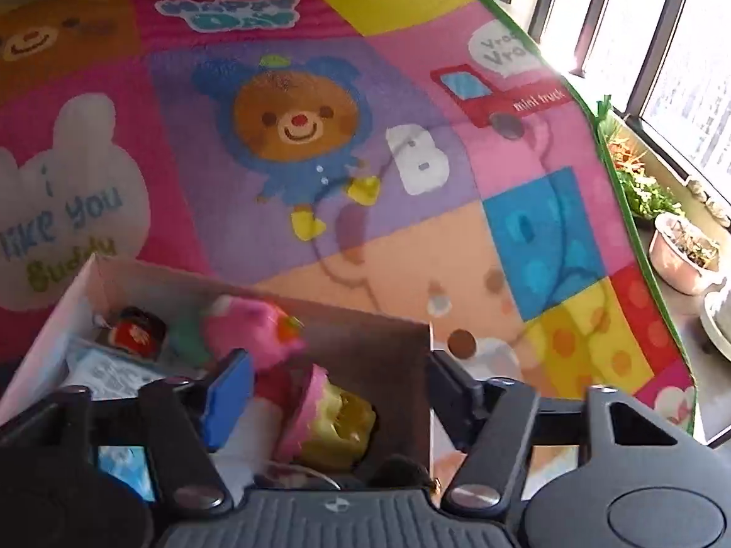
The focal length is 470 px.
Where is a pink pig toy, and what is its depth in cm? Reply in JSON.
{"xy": [251, 324], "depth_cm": 23.5}
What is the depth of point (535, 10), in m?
2.943
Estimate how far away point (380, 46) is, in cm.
39.3
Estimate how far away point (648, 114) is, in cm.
208.8
